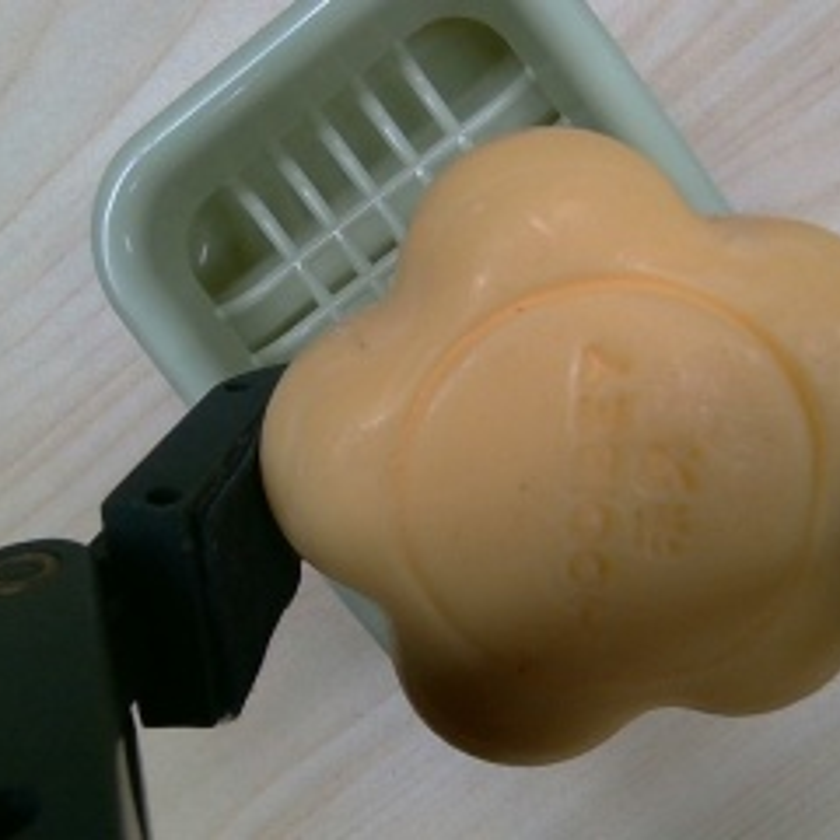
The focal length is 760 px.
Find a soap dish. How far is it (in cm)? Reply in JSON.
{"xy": [260, 194], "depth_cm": 12.8}
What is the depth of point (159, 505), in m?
0.071
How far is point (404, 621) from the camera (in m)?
0.076
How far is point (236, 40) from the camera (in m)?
0.142
